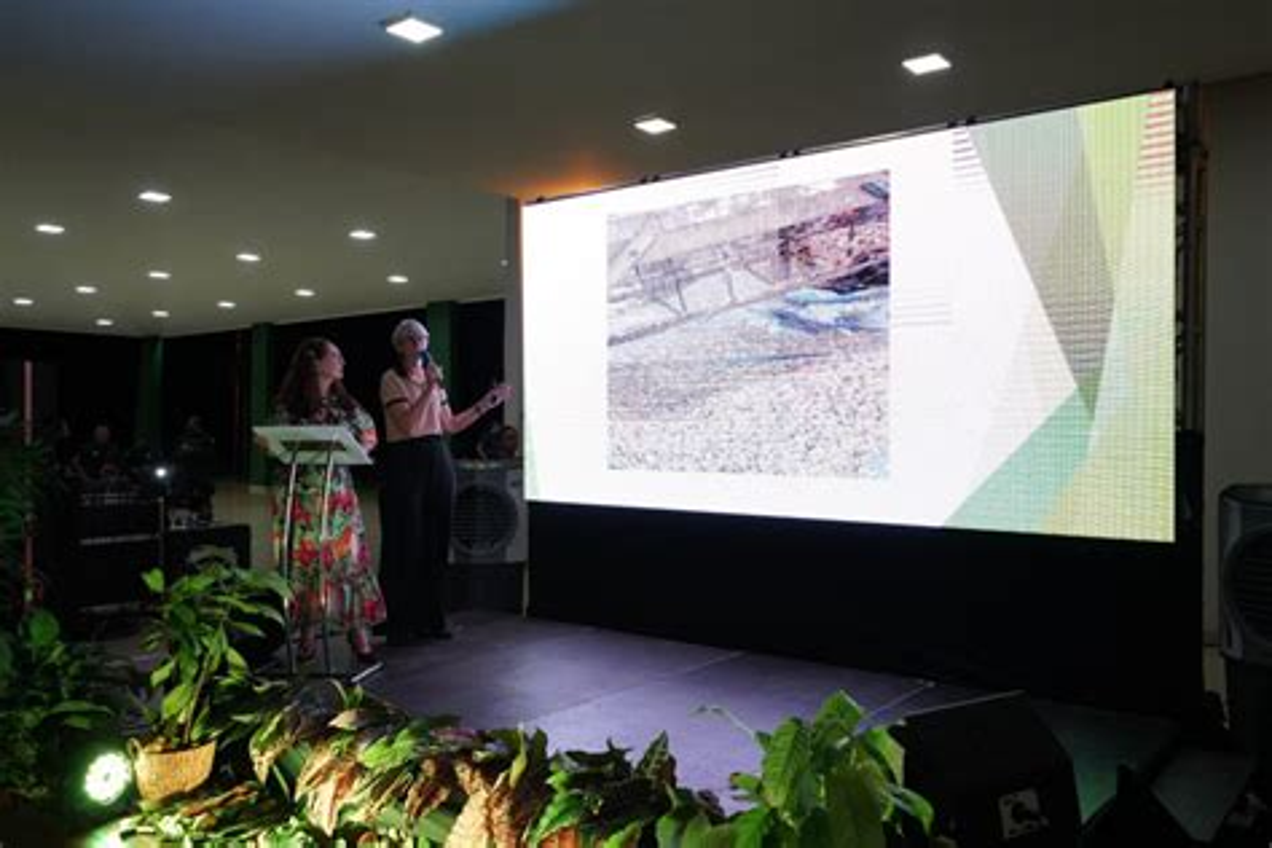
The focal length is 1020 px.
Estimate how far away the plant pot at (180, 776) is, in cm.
212.8
